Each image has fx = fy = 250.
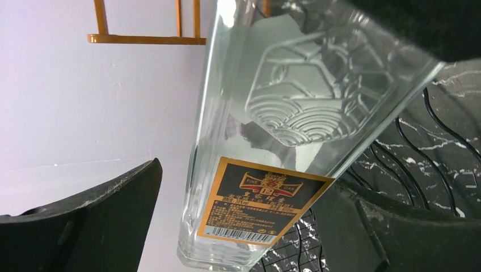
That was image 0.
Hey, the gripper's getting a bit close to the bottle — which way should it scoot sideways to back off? left
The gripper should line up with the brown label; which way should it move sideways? right
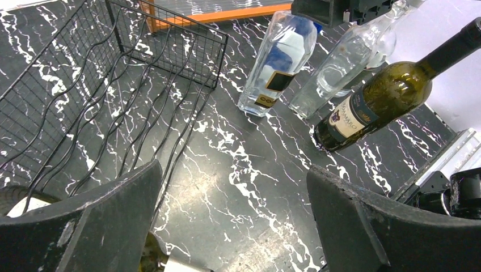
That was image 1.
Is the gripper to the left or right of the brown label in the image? left
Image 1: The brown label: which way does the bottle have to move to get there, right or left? left
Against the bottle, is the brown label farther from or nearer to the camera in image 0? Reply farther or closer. farther
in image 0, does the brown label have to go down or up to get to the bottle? up
